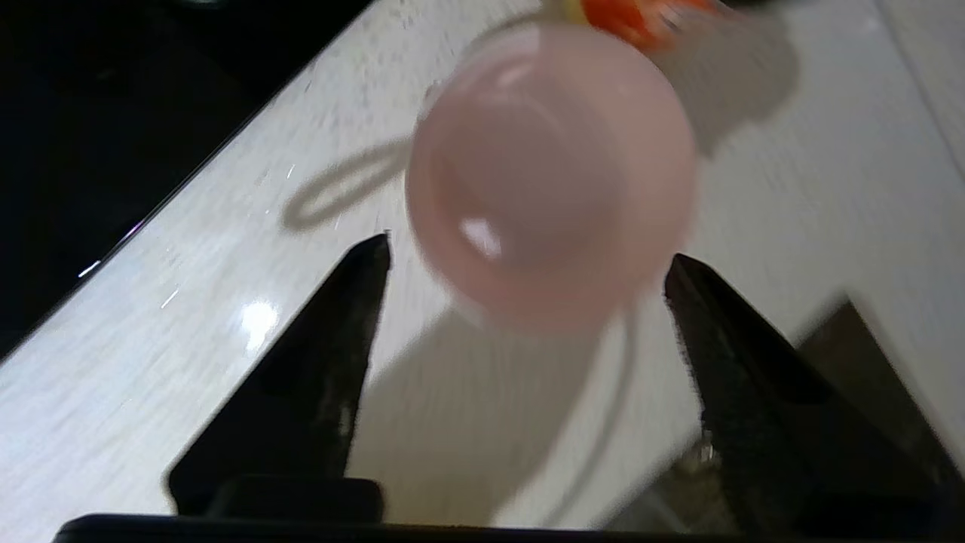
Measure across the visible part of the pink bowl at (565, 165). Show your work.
Actual size ≈ 14.6 cm
Endpoints: (454, 289), (655, 66)
Size in the image = √((655 − 454)² + (289 − 66)²) = 300 px
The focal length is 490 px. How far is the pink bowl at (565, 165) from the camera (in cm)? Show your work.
Depth = focal length × actual size / size in the image = 490 × 14.6 / 300 = 23.8 cm
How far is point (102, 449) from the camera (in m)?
0.241
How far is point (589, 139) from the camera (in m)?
0.251
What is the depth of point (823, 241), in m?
0.315
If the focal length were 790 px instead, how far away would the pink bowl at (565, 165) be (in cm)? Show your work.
Depth = focal length × actual size / size in the image = 790 × 14.6 / 300 = 38.4 cm
